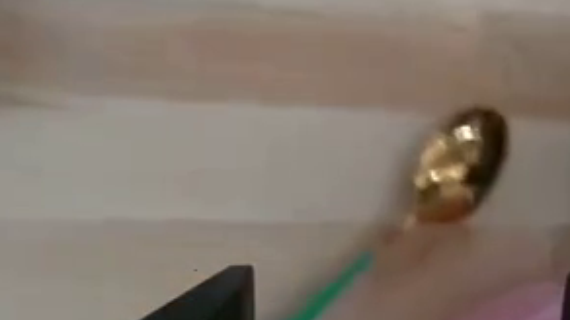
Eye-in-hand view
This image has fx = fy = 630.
Prompt: How far back from the lens is the spot at <348, 145>? Reply in plain English.
Response: From the viewpoint of this photo, the spot at <348, 145> is 0.25 m away.

Prompt: How much depth separates the spot at <246, 309> from the spot at <284, 8>? Reply in plain English.
Response: In this image, the spot at <284, 8> is behind the spot at <246, 309> by roughly 0.14 m.

Prompt: Depth reading at the green-handled spoon at <457, 162>? Reply in plain English.
Response: The depth of the green-handled spoon at <457, 162> is 0.25 m.

Prompt: Of the spot at <451, 276> and the spot at <18, 86>, which is a longer way from the camera? Reply in plain English.
Response: Given the spot at <451, 276> and the spot at <18, 86>, the farther one from the lens is the spot at <451, 276>.

Prompt: Is the spot at <266, 65> less than 0.3 m from the camera?
Response: yes

